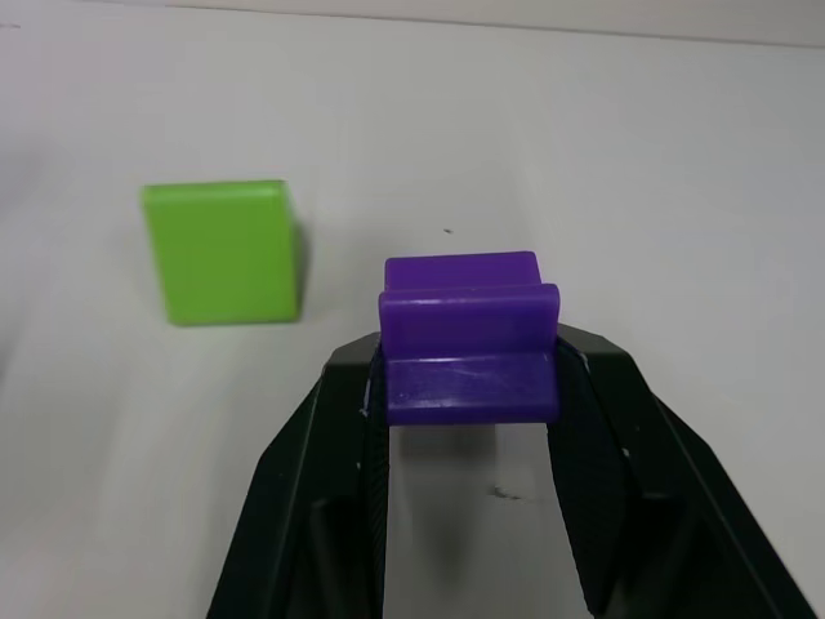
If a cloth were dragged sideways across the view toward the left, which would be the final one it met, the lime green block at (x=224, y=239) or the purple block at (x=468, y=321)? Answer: the lime green block
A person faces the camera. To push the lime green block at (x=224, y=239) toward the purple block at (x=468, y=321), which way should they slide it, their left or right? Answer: left
